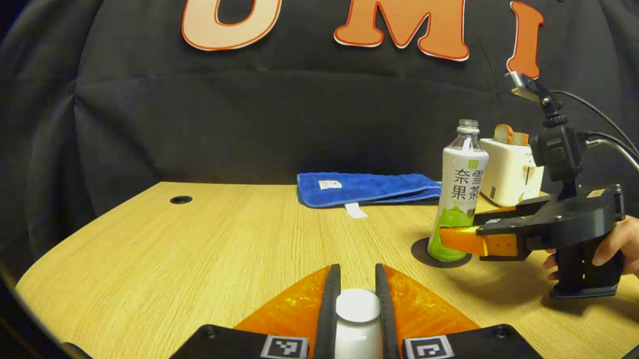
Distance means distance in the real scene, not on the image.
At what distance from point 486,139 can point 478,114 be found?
8.4 centimetres

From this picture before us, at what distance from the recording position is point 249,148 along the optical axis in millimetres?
650

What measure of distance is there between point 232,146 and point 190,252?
37.2 cm

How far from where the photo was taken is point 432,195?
1.754 ft

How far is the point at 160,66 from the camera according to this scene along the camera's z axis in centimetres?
51.4

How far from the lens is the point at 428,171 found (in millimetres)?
675

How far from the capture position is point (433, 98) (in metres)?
0.57

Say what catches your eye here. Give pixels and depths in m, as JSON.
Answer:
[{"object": "wooden table", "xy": [179, 260], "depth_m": 0.322}, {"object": "white teacup lid", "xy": [357, 306], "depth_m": 0.105}, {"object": "bottle", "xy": [460, 196], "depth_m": 0.275}]

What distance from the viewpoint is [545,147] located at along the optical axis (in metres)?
0.18

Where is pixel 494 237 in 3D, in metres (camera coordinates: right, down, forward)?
(0.170, 0.070, 0.203)

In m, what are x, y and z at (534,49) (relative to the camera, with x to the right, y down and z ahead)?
(0.647, -0.448, 0.471)

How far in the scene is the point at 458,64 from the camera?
1.709 feet

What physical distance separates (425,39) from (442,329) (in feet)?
2.14

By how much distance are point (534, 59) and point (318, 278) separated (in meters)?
0.88

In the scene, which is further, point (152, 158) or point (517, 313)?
point (152, 158)

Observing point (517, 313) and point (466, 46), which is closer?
point (517, 313)

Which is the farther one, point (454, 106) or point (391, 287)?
point (454, 106)

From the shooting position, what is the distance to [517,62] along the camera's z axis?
49.9cm
